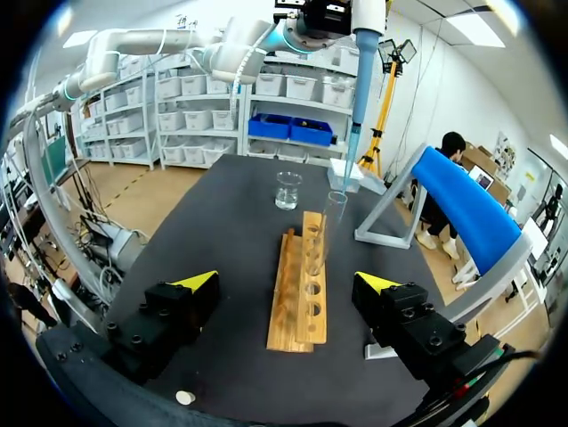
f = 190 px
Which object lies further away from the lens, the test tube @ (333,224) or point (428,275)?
Point (428,275), I'd say.
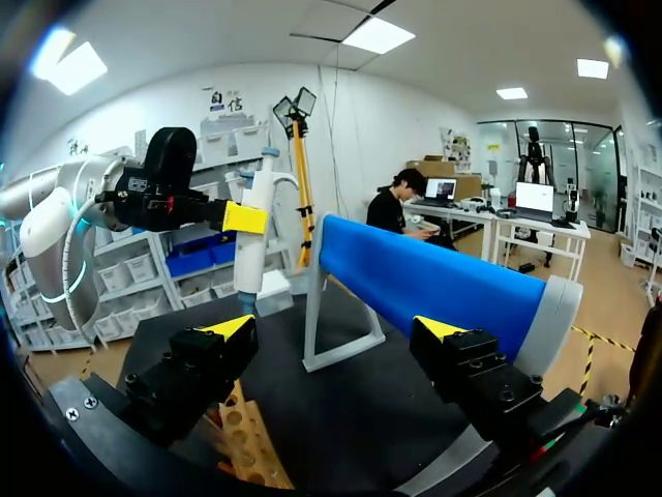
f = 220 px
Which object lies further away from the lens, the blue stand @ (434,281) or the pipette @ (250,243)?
The pipette, I'd say.
